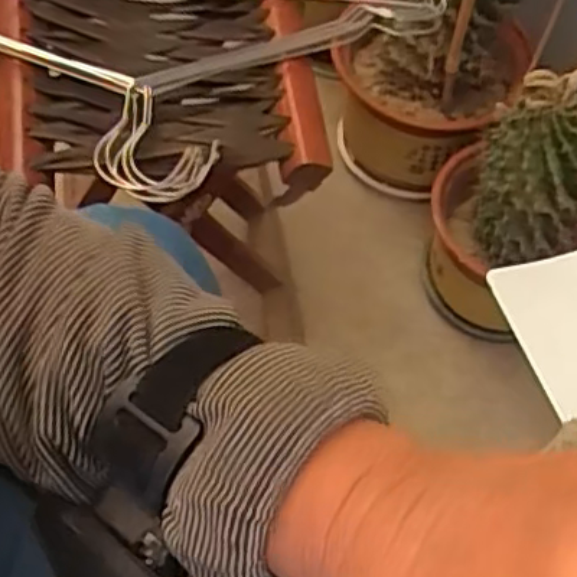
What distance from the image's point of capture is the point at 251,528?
227 mm

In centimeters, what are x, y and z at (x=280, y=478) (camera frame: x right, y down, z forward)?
(-0.2, 5.3, 22.7)

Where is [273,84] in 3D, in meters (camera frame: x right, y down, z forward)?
(-0.010, -0.144, 0.611)

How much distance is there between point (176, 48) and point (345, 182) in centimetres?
43.2

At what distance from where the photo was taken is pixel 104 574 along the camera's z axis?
258mm

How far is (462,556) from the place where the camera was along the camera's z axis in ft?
0.658

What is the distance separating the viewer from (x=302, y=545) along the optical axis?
22.7 cm

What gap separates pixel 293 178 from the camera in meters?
0.581

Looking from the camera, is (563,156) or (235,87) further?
(563,156)

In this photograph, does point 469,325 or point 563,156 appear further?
point 469,325

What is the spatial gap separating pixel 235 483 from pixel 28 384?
83mm

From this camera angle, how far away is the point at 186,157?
0.555 m

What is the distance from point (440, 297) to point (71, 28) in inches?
17.93

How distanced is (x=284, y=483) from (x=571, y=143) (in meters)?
0.580

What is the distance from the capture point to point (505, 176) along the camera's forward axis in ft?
2.473

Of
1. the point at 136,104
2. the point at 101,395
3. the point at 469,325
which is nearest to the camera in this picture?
the point at 101,395

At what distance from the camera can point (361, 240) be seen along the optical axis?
37.53 inches

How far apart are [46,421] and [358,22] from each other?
18.36 inches

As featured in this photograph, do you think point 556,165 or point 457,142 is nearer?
point 556,165

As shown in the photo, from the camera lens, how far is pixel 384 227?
954 millimetres

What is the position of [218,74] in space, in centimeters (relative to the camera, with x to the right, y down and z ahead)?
(-4.9, -15.0, 61.1)

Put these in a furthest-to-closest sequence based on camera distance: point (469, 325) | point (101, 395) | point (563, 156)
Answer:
1. point (469, 325)
2. point (563, 156)
3. point (101, 395)

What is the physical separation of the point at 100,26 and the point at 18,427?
16.73 inches
